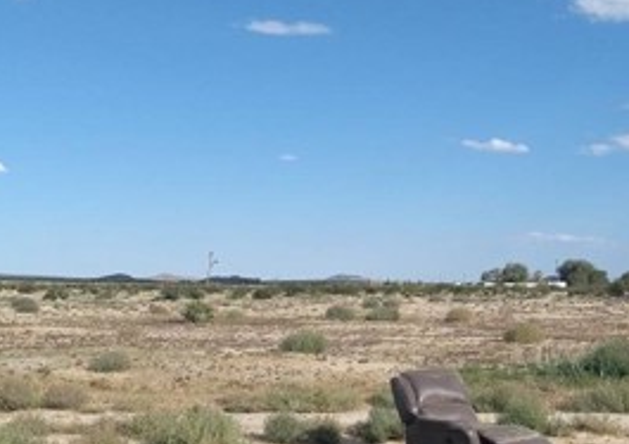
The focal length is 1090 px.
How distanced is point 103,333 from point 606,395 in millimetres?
29377

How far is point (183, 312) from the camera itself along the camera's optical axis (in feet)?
204

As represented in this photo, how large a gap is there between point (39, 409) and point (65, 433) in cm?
381

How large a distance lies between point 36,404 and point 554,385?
10892mm

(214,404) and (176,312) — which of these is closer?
(214,404)

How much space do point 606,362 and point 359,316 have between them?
31.7 m

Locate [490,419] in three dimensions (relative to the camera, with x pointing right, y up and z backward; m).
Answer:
(2.96, -3.34, -18.39)

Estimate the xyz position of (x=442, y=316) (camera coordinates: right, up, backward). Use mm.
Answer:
(6664, -5012, -57232)

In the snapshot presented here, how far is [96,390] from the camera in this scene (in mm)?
23164

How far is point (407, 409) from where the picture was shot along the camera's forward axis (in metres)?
13.0

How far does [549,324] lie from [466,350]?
1636 cm

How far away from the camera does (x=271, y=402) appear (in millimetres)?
20303

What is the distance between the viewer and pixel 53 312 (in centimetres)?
6534

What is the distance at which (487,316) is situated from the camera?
187ft

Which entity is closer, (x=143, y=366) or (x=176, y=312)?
(x=143, y=366)

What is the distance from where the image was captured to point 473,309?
6557 centimetres

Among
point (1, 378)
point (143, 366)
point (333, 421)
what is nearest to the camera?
point (333, 421)

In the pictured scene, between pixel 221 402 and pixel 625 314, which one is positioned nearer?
pixel 221 402

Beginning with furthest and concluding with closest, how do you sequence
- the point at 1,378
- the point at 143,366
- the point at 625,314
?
the point at 625,314 > the point at 143,366 > the point at 1,378

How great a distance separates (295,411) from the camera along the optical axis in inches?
766

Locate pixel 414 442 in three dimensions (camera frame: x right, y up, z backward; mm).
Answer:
(1164, -2589, -12680)

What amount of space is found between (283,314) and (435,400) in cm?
4887

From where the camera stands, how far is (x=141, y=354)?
33974 millimetres
